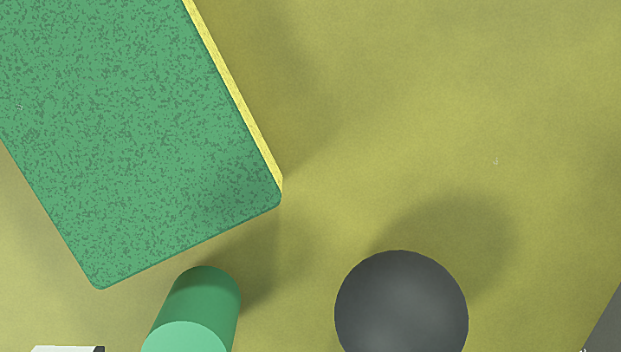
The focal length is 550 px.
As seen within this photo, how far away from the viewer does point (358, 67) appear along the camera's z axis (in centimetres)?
18.3

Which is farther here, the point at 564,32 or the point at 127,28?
the point at 564,32

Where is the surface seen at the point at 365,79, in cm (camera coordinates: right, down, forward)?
(1.8, -3.2, 18.4)

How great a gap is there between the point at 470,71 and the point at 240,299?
113mm

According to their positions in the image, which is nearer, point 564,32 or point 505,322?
point 564,32

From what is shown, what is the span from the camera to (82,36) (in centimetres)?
15.0

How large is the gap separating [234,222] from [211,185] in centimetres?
1.3

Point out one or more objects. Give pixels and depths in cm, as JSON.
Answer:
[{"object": "sponge", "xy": [108, 107], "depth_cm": 15.5}, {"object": "cylinder", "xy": [193, 330], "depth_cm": 15.8}, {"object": "ball", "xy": [401, 317], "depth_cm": 16.0}]

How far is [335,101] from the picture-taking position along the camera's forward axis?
18.5 centimetres

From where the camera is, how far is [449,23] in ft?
0.59

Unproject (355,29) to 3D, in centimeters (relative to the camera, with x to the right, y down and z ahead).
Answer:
(1.5, -4.8, 18.0)

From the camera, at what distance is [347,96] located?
185mm

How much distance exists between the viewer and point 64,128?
15.6 centimetres

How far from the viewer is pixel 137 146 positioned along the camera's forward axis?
158mm

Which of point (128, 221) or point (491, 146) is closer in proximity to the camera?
point (128, 221)

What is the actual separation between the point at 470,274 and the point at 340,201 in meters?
0.06

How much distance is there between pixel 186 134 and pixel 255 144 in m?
0.02

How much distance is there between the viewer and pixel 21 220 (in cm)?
19.1
